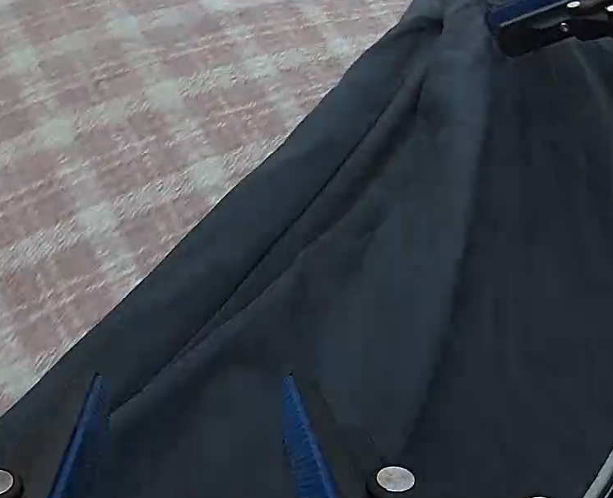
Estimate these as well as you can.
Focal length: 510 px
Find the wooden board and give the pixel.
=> I can't tell, because I don't see any wooden board.
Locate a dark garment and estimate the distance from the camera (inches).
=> x=450, y=268, 8 in
